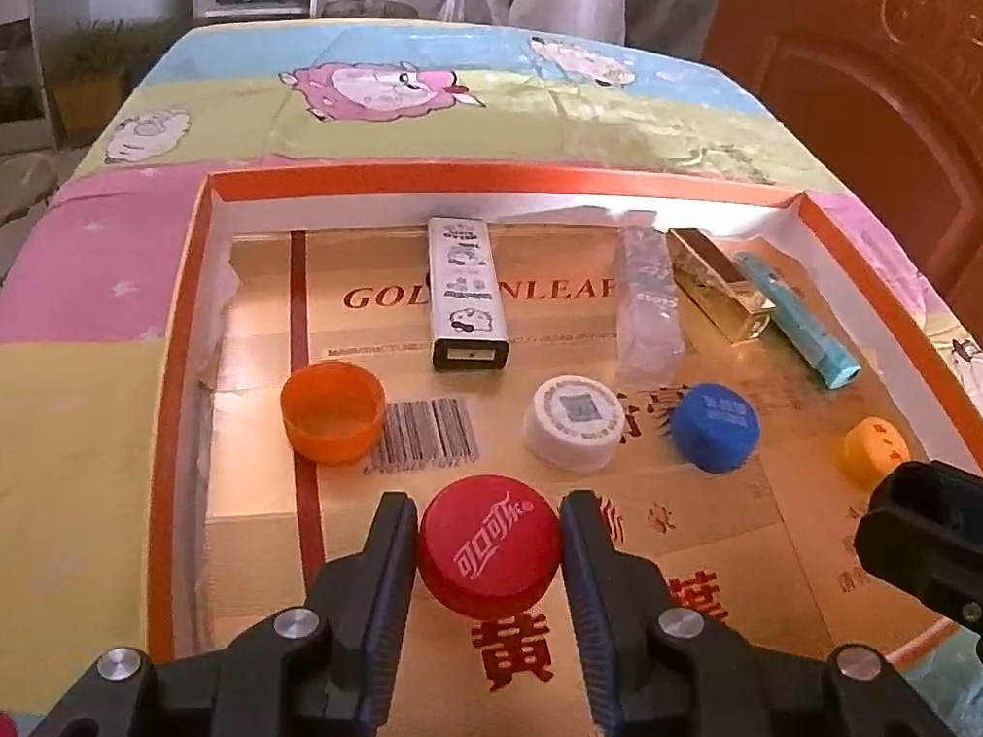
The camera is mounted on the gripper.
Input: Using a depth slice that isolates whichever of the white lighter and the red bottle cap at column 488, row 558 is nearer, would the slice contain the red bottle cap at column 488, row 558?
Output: yes
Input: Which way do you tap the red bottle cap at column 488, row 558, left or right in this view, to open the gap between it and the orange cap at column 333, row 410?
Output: right
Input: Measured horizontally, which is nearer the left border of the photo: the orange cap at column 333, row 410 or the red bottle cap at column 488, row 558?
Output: the orange cap
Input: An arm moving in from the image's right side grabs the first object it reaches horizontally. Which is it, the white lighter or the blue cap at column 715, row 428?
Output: the blue cap
